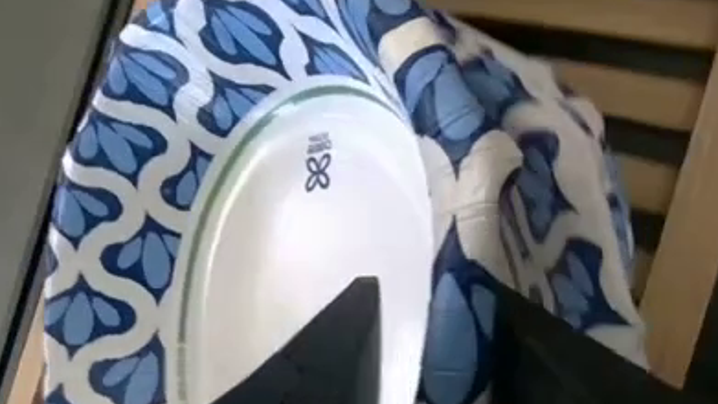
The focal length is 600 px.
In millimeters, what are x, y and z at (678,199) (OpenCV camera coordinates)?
(90, -1, 164)

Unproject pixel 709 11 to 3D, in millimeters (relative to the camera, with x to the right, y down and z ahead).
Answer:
(107, -58, 177)

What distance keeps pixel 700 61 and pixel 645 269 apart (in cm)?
6.7

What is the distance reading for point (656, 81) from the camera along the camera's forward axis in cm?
18.2

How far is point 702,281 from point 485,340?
100 mm

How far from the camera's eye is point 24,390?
271 mm

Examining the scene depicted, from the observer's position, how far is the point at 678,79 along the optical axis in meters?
0.181

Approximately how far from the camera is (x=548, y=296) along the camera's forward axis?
11.0 cm

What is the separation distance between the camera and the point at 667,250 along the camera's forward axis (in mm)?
164

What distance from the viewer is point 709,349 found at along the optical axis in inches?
6.63

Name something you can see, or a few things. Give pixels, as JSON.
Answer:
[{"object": "uppermost bowl", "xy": [276, 212]}]

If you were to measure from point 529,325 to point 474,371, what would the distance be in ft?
0.040

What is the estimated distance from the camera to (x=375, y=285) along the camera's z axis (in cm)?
10.3

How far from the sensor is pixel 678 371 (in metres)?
0.158
